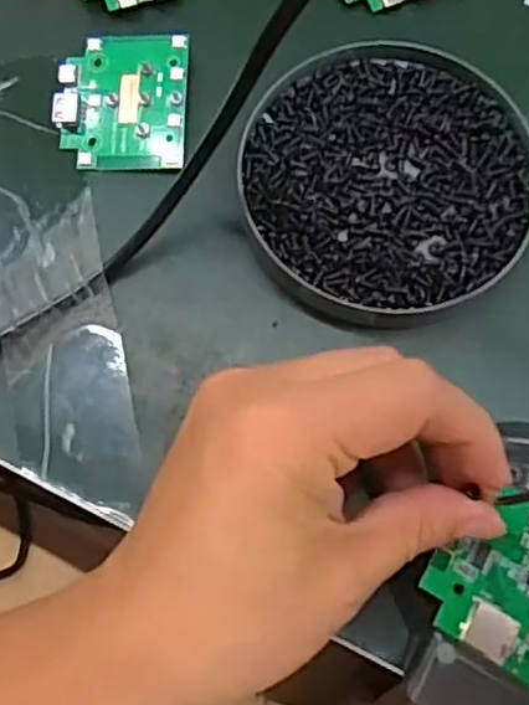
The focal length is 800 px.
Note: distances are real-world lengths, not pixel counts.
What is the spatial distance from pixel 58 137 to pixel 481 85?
0.573 feet

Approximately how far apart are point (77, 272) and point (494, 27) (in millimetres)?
211

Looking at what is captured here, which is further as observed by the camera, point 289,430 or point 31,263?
point 31,263

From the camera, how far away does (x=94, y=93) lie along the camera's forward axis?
32.4 centimetres

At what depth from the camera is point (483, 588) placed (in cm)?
27.3

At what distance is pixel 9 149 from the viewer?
12.80 inches

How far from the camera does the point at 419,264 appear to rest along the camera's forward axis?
0.984 ft

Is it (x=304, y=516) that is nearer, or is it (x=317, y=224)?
(x=304, y=516)

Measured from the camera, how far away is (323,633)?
228 millimetres

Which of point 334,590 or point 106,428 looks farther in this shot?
point 106,428

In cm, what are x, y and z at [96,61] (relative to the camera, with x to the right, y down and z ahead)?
(-7.2, -12.4, 32.6)

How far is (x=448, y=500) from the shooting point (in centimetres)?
25.1

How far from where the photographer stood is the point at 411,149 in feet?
1.026

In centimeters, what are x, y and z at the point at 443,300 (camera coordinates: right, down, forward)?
(6.5, -1.9, 29.3)

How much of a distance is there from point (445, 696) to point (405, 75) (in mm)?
228

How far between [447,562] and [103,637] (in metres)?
0.116

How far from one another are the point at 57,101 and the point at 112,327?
99mm

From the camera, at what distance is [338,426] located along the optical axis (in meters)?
0.215

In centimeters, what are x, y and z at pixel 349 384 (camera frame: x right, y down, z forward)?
(2.3, 0.8, 22.0)

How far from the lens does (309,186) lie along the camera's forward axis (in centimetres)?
30.1

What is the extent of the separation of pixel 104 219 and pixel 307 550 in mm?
163
